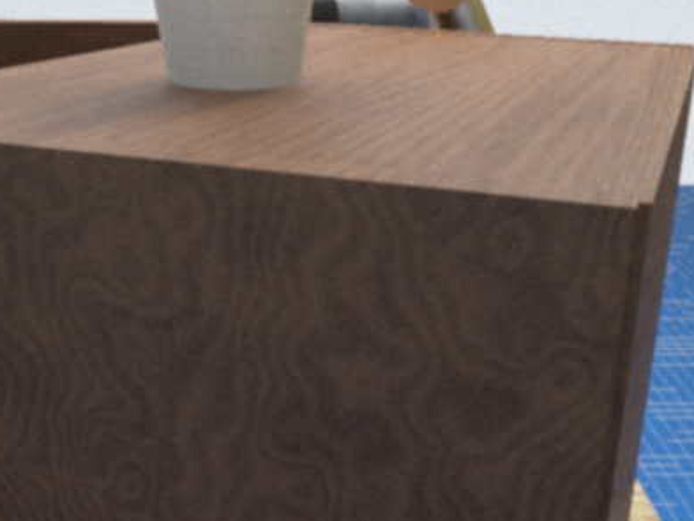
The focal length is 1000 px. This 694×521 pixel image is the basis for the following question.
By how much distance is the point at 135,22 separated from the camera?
740mm

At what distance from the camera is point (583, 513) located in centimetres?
29.3

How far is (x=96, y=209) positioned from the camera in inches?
12.63

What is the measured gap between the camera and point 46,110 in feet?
1.268
